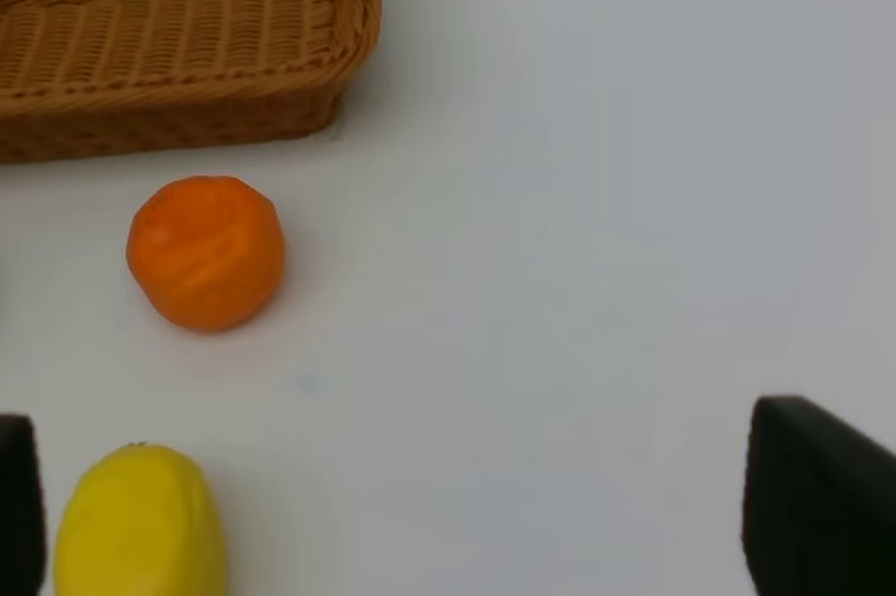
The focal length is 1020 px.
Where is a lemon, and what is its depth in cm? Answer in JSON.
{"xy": [139, 526], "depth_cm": 34.9}
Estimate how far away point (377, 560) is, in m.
0.394
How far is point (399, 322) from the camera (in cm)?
46.9
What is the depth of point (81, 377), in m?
0.467
